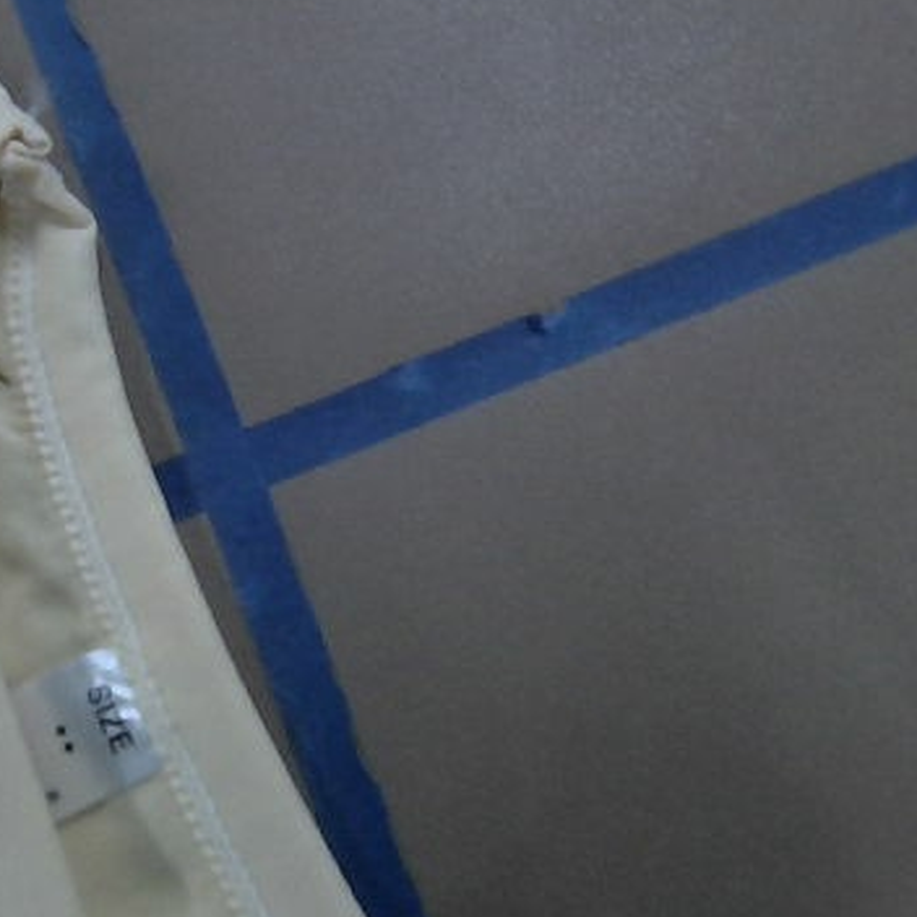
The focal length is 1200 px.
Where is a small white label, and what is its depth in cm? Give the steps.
Location: (87, 733)
Endpoints: (63, 668), (110, 798)
Size in the image = √((110 − 63)² + (798 − 668)²) = 138 px
Real size ≈ 2.0 cm
Depth = focal length × real size ÷ size in the image = 1200 × 2.0 ÷ 138 = 17.4 cm
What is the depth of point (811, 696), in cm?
16.8
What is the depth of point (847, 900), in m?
0.162
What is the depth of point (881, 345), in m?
0.177
